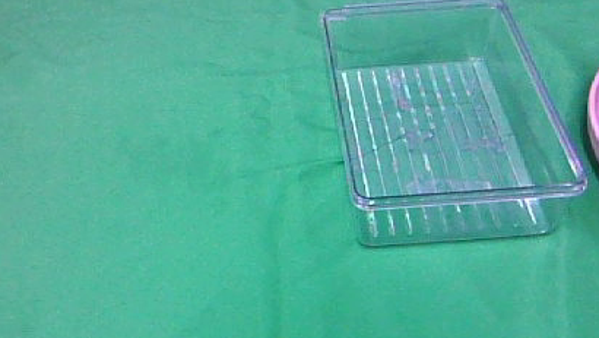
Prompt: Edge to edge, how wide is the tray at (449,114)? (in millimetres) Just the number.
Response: 138

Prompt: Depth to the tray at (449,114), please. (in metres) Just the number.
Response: 0.520

